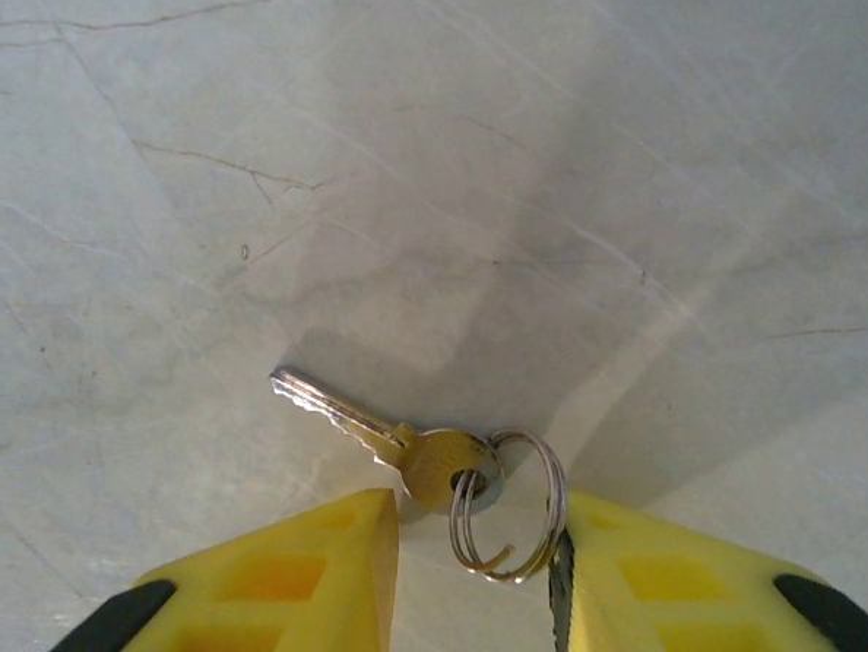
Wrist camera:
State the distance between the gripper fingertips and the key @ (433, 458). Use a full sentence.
From the fingertips, the distance to the key @ (433, 458) comes to 1.3 cm.
